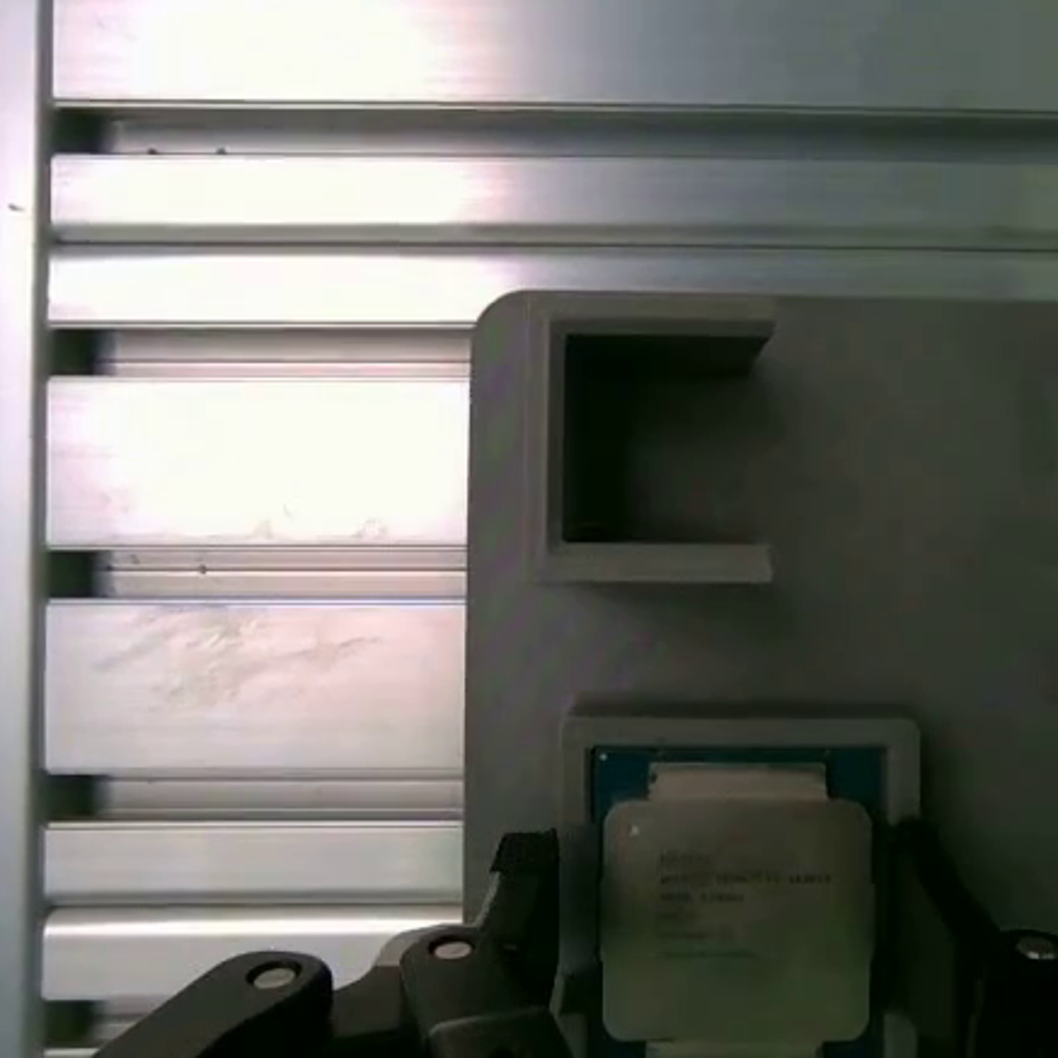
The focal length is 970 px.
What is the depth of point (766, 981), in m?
0.150
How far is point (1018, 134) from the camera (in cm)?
17.8
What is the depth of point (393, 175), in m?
0.174
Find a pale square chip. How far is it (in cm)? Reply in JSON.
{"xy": [737, 901], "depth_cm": 15.0}
